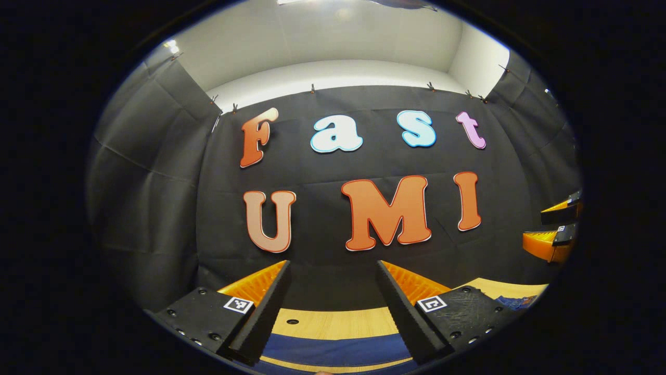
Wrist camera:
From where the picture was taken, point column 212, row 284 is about 21.7 in away.
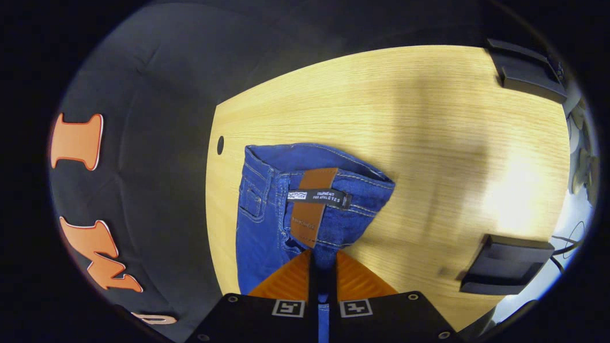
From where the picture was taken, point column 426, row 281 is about 4.3 in away.
